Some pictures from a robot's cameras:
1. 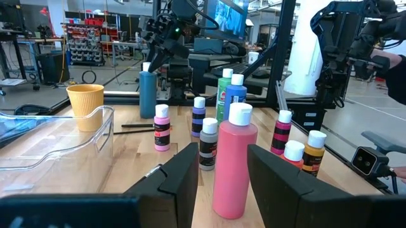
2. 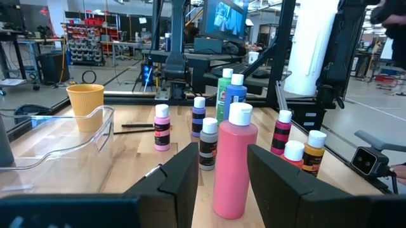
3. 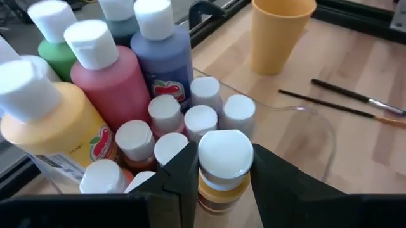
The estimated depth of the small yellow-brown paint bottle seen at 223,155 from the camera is 0.10 m.
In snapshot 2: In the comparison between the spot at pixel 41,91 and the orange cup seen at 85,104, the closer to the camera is the orange cup seen at 85,104.
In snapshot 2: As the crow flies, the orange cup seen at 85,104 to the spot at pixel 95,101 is 0.02 m.
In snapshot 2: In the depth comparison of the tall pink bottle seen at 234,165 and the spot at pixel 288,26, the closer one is the tall pink bottle seen at 234,165.
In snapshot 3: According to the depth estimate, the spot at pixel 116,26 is 0.17 m from the camera.
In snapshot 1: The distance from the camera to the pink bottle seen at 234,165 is 0.27 m.
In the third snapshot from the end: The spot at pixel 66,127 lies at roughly 0.38 m from the camera.
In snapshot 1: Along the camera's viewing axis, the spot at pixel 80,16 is 3.93 m out.
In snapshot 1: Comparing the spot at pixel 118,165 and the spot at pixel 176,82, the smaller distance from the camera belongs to the spot at pixel 118,165.
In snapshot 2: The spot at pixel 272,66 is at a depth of 0.75 m.
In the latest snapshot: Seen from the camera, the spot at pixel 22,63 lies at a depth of 0.11 m.
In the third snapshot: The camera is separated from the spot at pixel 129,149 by 0.16 m.
